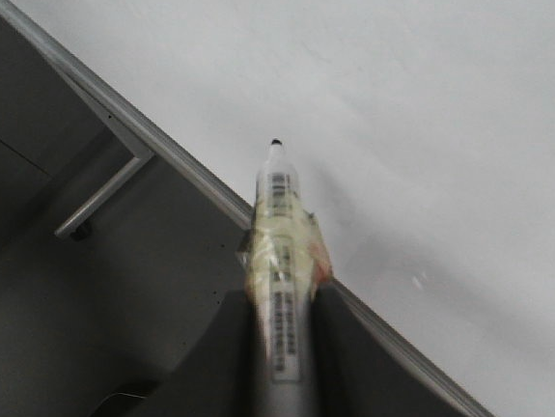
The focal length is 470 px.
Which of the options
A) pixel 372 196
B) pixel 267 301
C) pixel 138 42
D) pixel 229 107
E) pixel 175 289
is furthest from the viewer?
pixel 175 289

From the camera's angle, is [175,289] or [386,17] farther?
[175,289]

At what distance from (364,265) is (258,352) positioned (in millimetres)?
164

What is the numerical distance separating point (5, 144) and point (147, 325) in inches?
19.67

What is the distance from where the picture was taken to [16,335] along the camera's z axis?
3.780 ft

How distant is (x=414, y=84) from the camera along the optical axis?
0.19 metres

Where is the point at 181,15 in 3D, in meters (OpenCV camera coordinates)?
(-0.053, -0.107, 0.261)

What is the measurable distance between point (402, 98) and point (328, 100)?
1.48 inches

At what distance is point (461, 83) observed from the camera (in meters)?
0.18

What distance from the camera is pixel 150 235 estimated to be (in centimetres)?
119.7

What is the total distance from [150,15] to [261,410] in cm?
25.3

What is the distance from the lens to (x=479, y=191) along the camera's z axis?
7.58 inches

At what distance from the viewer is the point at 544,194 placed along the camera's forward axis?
17.6cm

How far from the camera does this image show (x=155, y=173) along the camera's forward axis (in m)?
1.25

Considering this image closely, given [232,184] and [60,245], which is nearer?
[232,184]

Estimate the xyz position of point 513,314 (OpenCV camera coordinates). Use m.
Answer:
(0.102, 0.046, 0.206)

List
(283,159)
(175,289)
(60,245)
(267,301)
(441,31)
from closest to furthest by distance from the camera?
(267,301)
(283,159)
(441,31)
(175,289)
(60,245)

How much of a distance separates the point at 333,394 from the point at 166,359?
107.8 centimetres

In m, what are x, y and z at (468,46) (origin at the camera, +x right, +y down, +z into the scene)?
(0.070, -0.059, 0.172)

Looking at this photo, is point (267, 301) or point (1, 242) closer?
point (267, 301)

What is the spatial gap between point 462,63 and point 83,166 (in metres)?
1.17

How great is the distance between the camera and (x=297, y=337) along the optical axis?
9.8 centimetres

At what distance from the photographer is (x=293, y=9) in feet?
0.70
